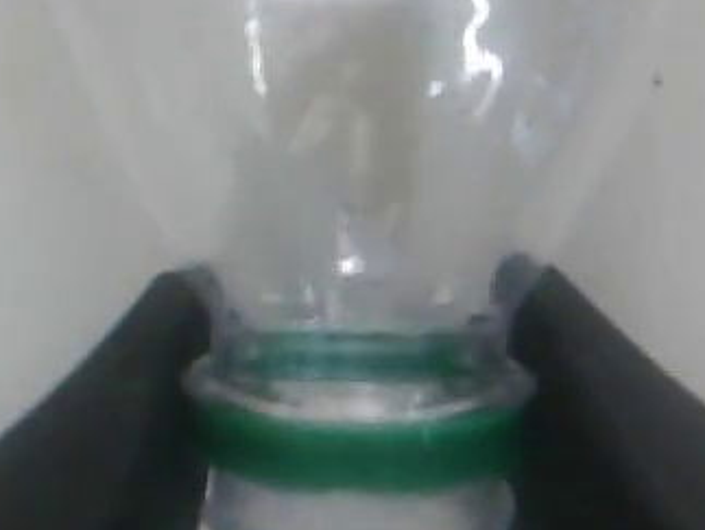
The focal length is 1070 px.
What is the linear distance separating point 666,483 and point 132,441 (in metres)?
0.042

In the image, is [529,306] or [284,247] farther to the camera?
[284,247]

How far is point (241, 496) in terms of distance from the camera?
106mm

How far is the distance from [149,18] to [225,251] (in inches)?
1.28

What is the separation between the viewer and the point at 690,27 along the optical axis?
132 millimetres

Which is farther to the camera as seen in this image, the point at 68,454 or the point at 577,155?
the point at 577,155

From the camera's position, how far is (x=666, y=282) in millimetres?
136

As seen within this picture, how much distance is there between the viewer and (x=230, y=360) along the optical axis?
0.367ft

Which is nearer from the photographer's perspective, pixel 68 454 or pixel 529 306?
pixel 68 454

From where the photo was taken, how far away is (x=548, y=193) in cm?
13.7

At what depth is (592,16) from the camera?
134mm

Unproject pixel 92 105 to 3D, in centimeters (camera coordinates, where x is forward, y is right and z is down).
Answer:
(14.2, -3.5, -2.1)

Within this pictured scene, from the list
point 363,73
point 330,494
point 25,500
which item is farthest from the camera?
point 363,73

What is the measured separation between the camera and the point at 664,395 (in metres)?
0.095

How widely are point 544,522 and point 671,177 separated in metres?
0.050

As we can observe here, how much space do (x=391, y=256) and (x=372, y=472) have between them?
3.9cm

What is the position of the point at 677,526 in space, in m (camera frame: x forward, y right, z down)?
(0.075, 0.022, 0.017)

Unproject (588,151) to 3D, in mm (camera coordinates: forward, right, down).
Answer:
(136, 30, -14)

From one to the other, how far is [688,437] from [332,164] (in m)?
0.062

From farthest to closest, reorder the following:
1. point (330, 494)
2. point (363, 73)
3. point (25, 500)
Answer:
1. point (363, 73)
2. point (330, 494)
3. point (25, 500)

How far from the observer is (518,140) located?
0.136m

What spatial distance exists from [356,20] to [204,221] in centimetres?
3.3

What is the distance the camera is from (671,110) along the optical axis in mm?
133
